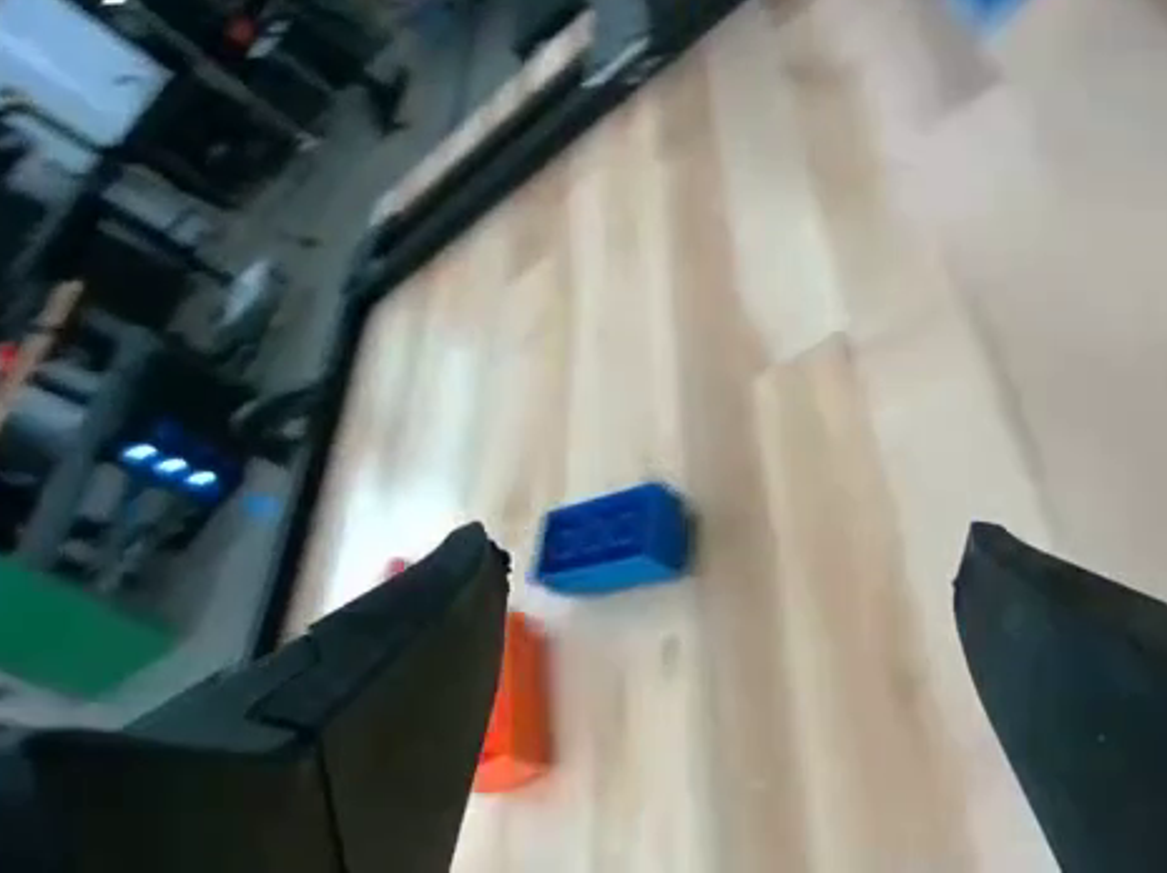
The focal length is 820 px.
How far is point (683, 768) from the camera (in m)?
0.27
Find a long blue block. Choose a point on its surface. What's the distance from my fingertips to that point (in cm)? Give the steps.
Where the fingertips would meet: at (727, 571), depth ~ 11.0 cm
Long blue block: at (613, 538), depth ~ 31.4 cm
Forward = object depth - fingertip depth = 31.4 - 11.0 = 20.4 cm
Right of the fingertips ~ -2.5 cm
Down from the fingertips ~ 2.3 cm
Total distance = sqrt(forward**2 + right**2 + down**2) = sqrt(20.4**2 + (-2.5)**2 + 2.3**2) = 20.7 cm
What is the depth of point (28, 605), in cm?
294.2
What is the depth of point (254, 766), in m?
0.05
